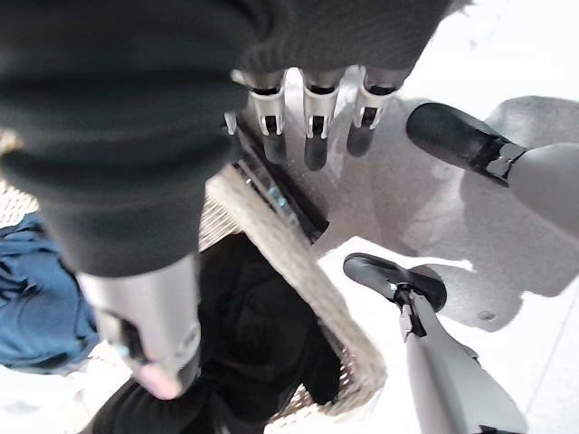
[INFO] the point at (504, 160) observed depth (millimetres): 394
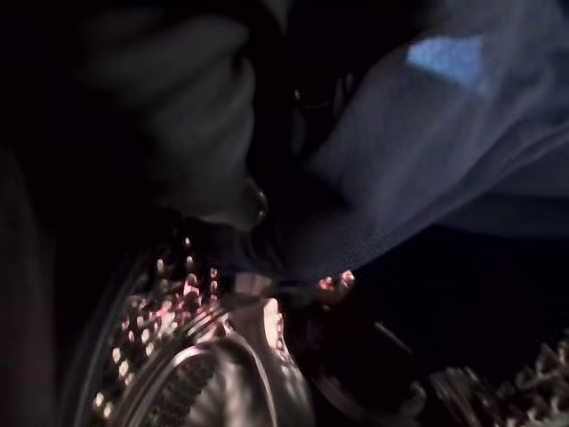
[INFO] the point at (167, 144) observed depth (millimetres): 64
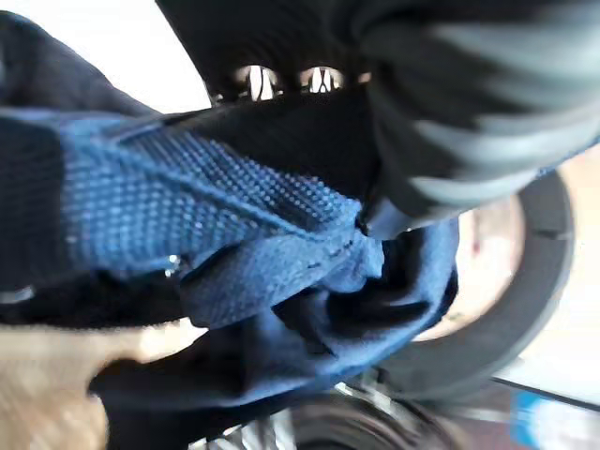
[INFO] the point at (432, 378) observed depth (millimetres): 336
